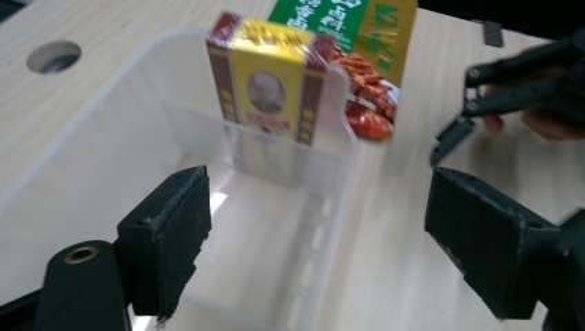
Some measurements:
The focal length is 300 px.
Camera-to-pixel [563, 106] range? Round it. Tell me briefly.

About 18 cm from the camera.

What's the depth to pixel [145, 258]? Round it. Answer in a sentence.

The camera is 6 cm from pixel [145, 258].

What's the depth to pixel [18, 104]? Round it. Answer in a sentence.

I'd estimate 27 cm.

